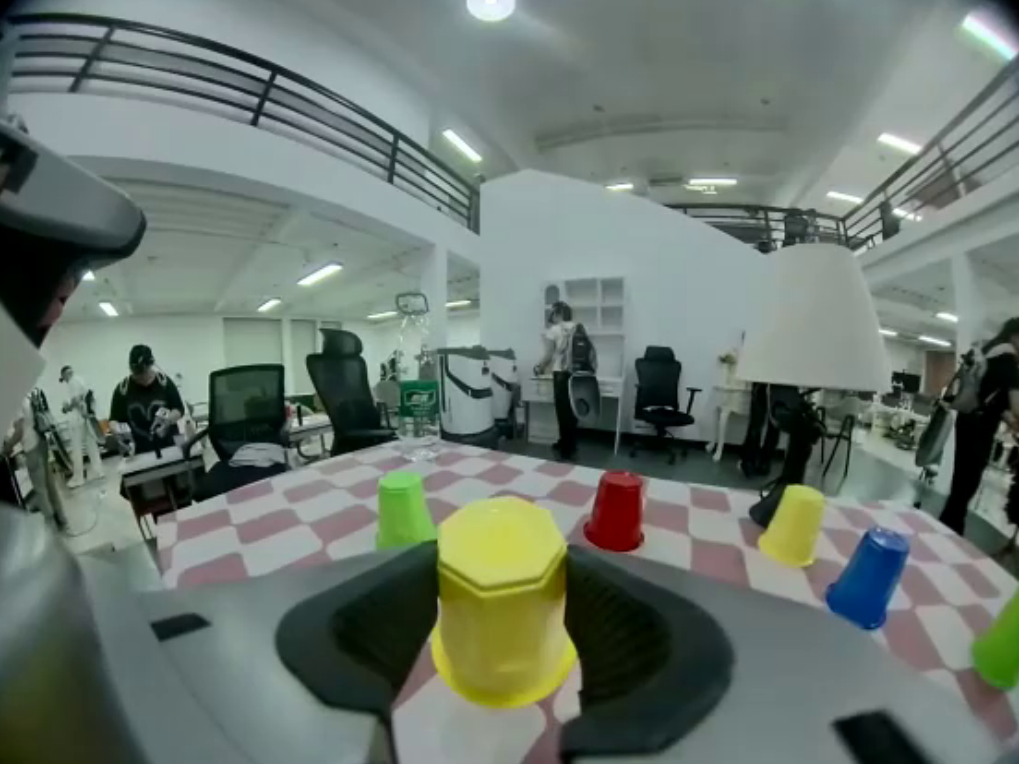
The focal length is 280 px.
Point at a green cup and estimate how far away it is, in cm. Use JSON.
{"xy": [399, 506], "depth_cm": 27.4}
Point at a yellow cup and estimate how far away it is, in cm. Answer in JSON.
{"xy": [501, 593], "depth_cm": 7.2}
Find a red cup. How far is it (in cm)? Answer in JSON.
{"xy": [619, 510], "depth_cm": 28.5}
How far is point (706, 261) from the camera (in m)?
2.46
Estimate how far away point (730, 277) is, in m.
2.40
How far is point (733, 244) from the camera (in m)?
2.29
